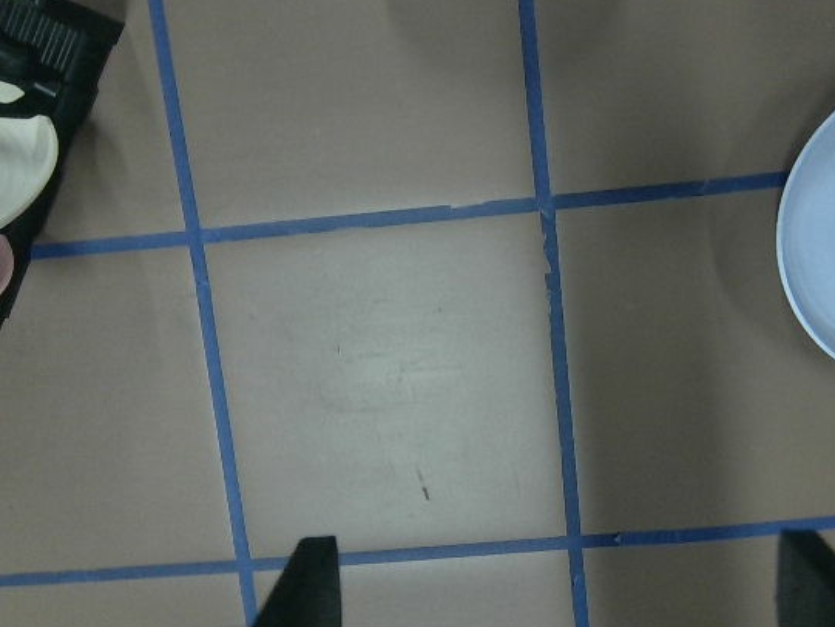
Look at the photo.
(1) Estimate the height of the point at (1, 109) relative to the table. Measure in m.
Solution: Its height is 0.041 m.
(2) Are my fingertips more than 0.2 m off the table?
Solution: yes
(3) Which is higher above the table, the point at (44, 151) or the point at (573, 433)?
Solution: The point at (44, 151) is higher.
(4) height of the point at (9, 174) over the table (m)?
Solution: Its height is 0.043 m.
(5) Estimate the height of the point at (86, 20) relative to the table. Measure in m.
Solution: Its height is 0.023 m.
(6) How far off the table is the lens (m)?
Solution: The camera is at 0.476 m.
